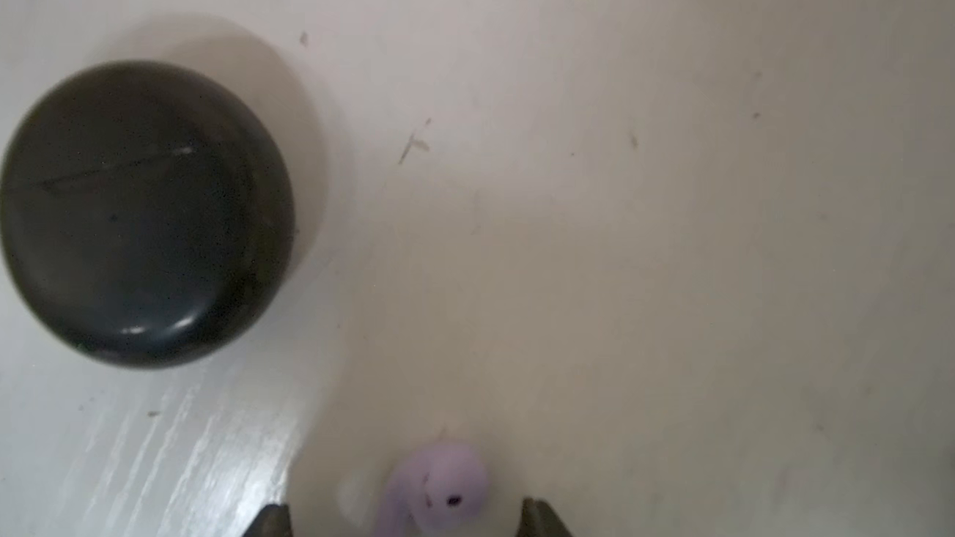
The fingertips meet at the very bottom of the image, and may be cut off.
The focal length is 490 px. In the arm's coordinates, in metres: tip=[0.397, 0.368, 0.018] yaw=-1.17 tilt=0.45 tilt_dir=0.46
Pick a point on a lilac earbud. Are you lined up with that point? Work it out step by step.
Lilac earbud: pixel (438, 485)
Going straight down, the gripper lands at: (400, 517)
Gap right in the picture ≈ 0.008 m
Gap up in the picture ≈ 0.009 m
Picture right, in the arm's axes = (cos(yaw), sin(yaw)) = (cos(-1.17), sin(-1.17)) = (0.390, -0.921)
Picture up, in the arm's axes = (-sin(yaw), cos(yaw)) = (0.921, 0.390)
Move = gap right · picture right + gap up · picture up = 0.008 · (0.390, -0.921) + 0.009 · (0.921, 0.390) = (0.011, -0.004) m
Goal = tip + move = (0.397, 0.368) + (0.011, -0.004) = (0.408, 0.364) m
Length of the move = √(0.011² + (-0.004)²) = 0.012 m
Lined up (within 0.02 m)? 0.012 < 0.02, so yes
